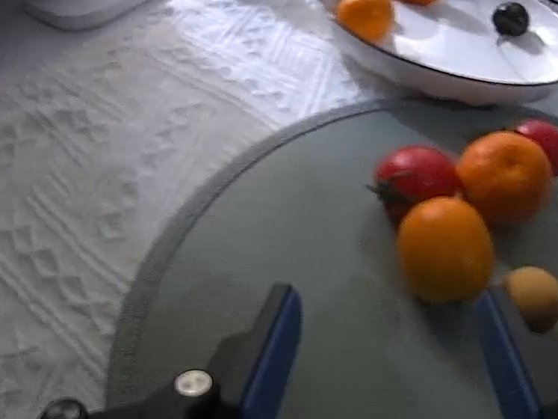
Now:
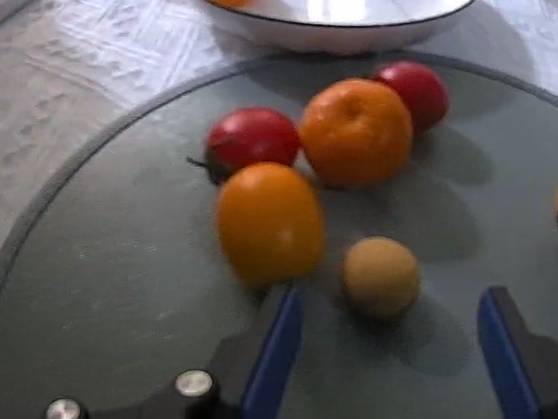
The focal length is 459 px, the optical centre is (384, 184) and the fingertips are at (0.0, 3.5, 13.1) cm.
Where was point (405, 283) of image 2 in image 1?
[554, 307]
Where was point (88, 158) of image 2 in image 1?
[243, 171]
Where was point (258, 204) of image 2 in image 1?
[442, 233]
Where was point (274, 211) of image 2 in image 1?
[457, 240]
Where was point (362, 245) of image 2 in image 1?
[519, 272]
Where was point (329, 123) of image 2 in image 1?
[492, 168]
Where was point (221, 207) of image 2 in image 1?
[404, 232]
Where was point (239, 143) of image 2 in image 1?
[417, 177]
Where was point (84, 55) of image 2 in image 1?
[217, 68]
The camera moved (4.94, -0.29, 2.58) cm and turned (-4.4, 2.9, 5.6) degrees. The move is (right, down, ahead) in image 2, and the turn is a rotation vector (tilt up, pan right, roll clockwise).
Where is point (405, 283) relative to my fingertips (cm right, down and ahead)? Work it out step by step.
Match in image 1: (554, 307)
Lens distortion: too large to triangulate
Estimated depth ≈ 13.0 cm
Right of the camera = (x − centre x) × depth ÷ focal length = (405 − 384) × 13.0 ÷ 459 = 0.6 cm
Down from the camera = (y − centre y) × depth ÷ focal length = (283 − 184) × 13.0 ÷ 459 = 2.8 cm
Offset = (right, down, depth) − fingertips = (0.6, 2.8, 13.0) − (0.0, 3.5, 13.1) = (0.6, -0.7, -0.1) cm
Is that point where the fingertips would close? yes
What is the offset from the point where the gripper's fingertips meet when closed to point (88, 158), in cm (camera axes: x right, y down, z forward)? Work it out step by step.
Match in image 1: (243, 171)
Lens distortion: too large to triangulate
Estimated depth ≈ 15.8 cm
Right of the camera ≈ -12.0 cm
Down from the camera ≈ -1.0 cm
Offset = (right, down, depth) − fingertips = (-12.0, -1.0, 15.8) − (0.0, 3.5, 13.1) = (-12.0, -4.5, 2.7) cm
Is that point where the fingertips would close? no
